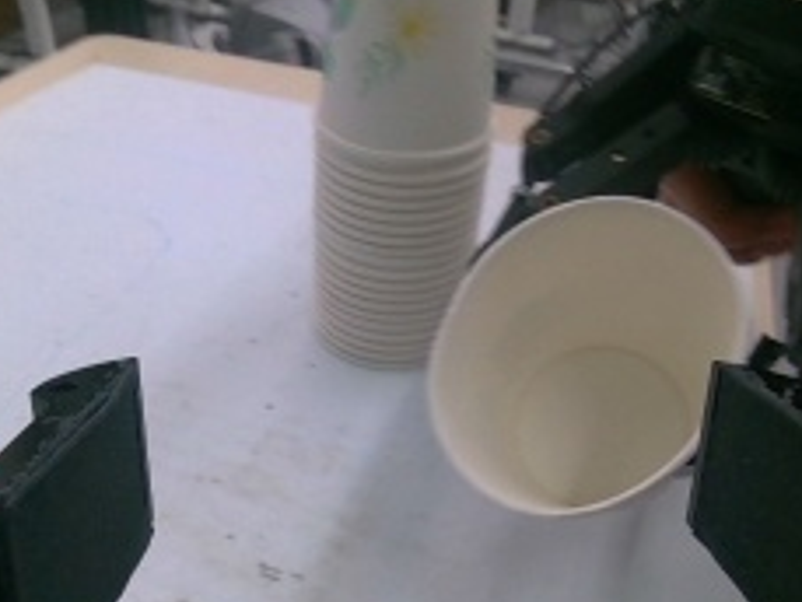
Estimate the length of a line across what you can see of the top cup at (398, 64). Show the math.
Physical span ≈ 5.9 cm
Endpoints: (327, 64), (492, 64)
Span in the image = 492 − 327 = 165 px
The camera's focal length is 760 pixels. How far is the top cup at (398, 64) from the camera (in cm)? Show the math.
Distance = focal length × physical span / span in the image = 760 × 5.9 / 165 = 27.2 cm
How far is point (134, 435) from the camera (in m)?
0.10
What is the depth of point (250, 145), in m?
0.51
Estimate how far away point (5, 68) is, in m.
2.15
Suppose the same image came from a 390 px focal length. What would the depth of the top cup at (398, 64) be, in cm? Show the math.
Distance = focal length × physical span / span in the image = 390 × 5.9 / 165 = 13.9 cm
